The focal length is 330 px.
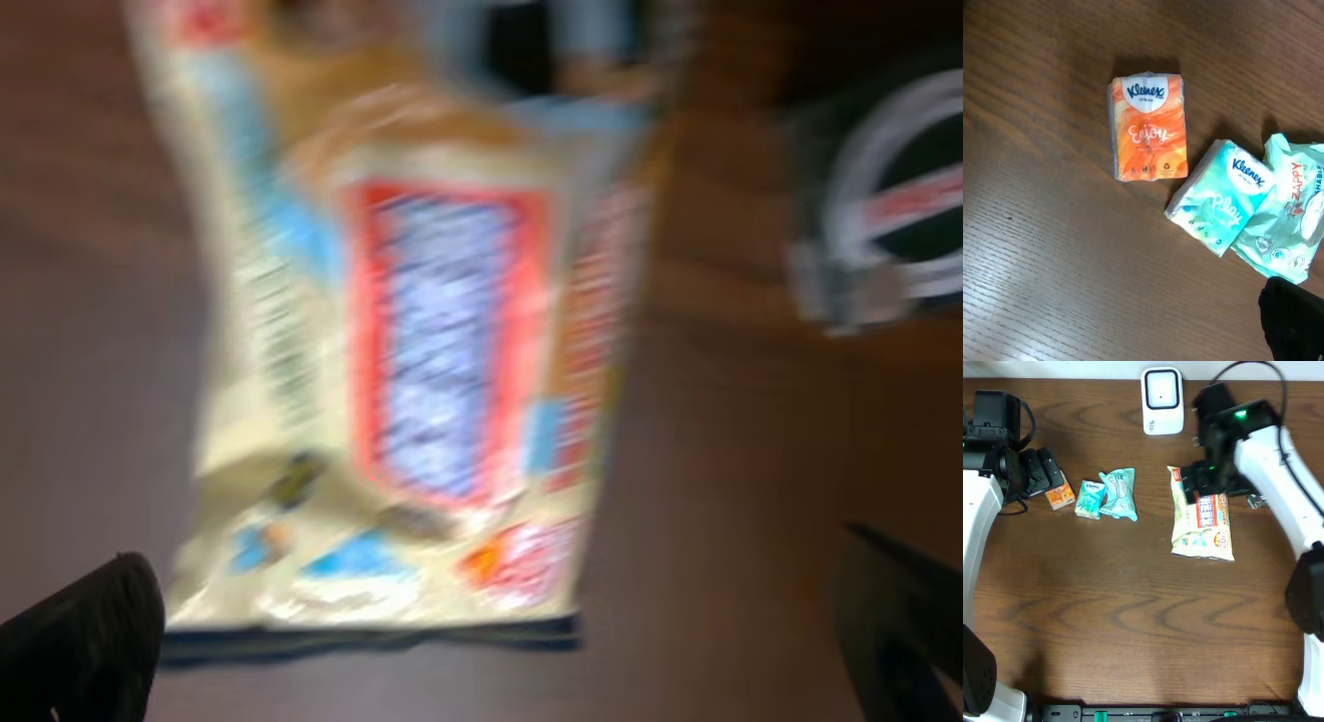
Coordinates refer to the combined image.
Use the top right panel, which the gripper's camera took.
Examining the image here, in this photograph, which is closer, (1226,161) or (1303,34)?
(1226,161)

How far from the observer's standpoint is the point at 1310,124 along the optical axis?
29.4cm

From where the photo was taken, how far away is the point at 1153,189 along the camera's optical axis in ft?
0.884

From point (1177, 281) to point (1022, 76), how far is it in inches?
8.19

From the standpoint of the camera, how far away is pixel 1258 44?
277 millimetres

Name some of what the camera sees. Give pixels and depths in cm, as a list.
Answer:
- mint wipes pouch (1295, 205): 26.2 cm
- teal tissue pack (1218, 196): 25.0 cm
- orange tissue pack (1147, 127): 23.4 cm

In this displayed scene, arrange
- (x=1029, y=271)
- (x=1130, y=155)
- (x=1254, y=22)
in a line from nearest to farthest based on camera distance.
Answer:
(x=1130, y=155)
(x=1029, y=271)
(x=1254, y=22)

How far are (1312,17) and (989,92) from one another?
0.266 m

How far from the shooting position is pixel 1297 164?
0.865 feet

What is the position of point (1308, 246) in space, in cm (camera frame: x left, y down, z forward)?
(-12.2, 5.0, 26.3)

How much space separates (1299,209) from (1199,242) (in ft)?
0.259

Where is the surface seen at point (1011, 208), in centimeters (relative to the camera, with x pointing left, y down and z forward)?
(10.4, 2.2, 24.5)

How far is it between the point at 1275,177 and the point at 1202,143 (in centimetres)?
6.0

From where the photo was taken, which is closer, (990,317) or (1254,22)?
(990,317)

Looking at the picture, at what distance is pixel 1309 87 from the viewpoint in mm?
291

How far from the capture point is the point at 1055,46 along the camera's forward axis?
24.1 cm

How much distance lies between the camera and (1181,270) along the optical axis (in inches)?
11.08

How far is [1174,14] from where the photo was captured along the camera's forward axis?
0.260 m
